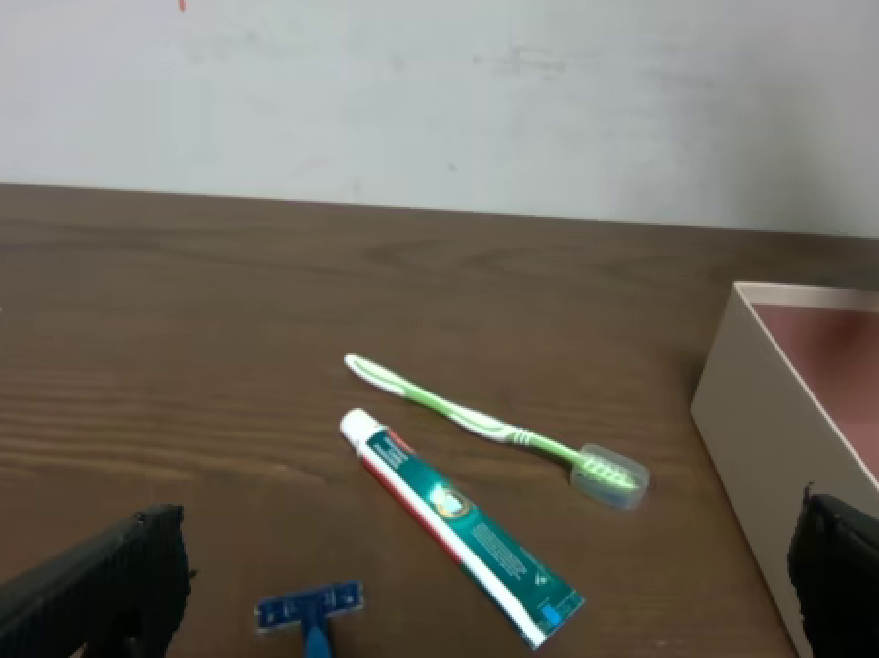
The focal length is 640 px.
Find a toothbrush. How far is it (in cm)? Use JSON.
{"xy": [614, 481], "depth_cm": 31.6}
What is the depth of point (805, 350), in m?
0.370
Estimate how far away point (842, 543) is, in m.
0.075
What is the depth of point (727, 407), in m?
0.331
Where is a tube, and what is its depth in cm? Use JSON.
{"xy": [536, 598], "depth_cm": 26.5}
